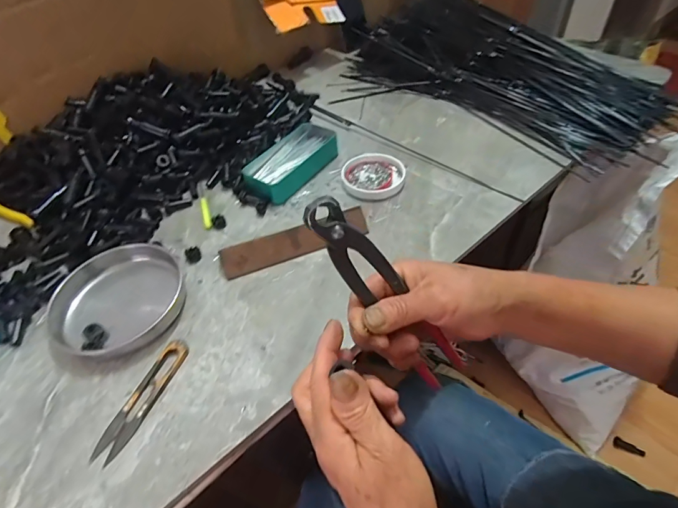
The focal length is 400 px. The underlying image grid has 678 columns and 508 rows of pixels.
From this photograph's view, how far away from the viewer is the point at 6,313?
0.45 metres

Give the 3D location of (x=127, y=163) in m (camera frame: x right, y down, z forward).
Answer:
(-0.321, -0.138, 0.605)

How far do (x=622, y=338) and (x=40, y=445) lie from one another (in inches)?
19.46

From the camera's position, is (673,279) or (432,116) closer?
(432,116)

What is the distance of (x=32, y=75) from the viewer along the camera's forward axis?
2.049 ft

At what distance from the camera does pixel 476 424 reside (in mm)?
517

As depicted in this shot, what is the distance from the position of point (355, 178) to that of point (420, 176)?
95 millimetres

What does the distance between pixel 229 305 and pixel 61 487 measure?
0.21m

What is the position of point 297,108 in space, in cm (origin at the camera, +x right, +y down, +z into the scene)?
(-7.6, -26.8, 73.1)

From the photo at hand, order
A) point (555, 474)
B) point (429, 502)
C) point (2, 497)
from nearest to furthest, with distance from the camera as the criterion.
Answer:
point (429, 502) → point (2, 497) → point (555, 474)

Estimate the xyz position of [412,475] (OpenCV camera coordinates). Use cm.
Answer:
(4.3, 12.8, 23.1)

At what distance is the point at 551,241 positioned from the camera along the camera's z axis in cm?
86.8

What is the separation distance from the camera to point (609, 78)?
0.67 m

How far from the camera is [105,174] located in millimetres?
574

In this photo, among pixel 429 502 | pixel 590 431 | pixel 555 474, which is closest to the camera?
pixel 429 502

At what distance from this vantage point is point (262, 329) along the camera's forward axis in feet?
1.38

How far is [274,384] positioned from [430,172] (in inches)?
14.74

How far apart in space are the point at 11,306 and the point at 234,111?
1.379 feet

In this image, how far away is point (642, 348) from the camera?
29.2cm

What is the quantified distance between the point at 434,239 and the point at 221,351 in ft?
0.91

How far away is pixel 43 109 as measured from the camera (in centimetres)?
66.4

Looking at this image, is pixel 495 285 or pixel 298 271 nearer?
pixel 495 285

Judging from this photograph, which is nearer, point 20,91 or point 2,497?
point 2,497
